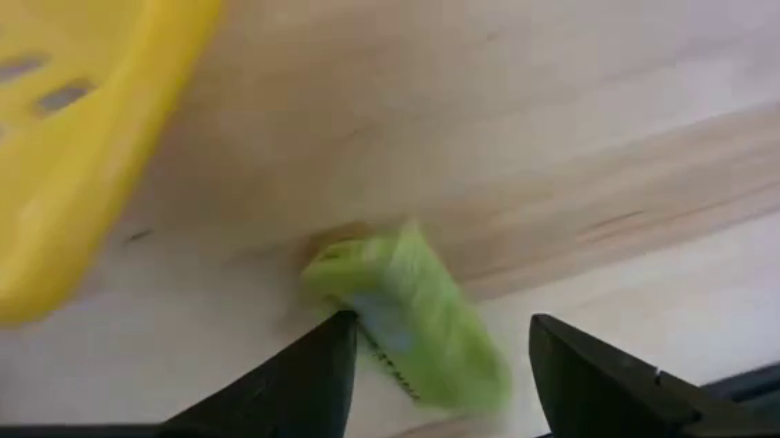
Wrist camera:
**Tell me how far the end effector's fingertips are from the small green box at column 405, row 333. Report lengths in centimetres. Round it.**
~1 centimetre

